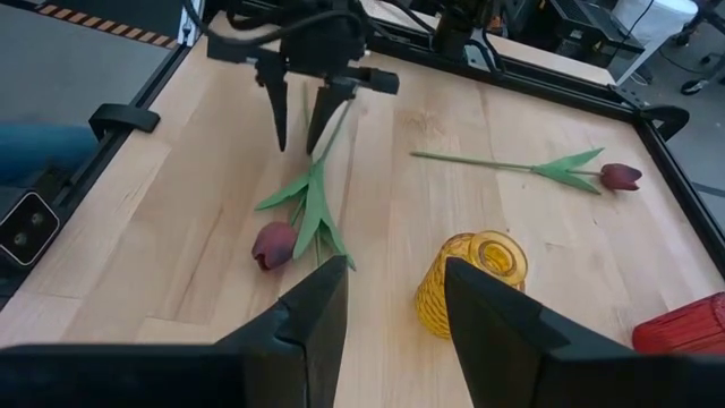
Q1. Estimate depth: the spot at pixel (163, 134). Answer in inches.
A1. 15.1 in, roughly.

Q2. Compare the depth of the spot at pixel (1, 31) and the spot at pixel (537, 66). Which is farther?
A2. That's the spot at pixel (1, 31).

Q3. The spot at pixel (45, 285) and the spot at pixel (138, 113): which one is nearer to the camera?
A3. Closer: the spot at pixel (45, 285)

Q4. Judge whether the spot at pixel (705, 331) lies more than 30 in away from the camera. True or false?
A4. false

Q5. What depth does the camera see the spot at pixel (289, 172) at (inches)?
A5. Somewhere near 15.5 in.

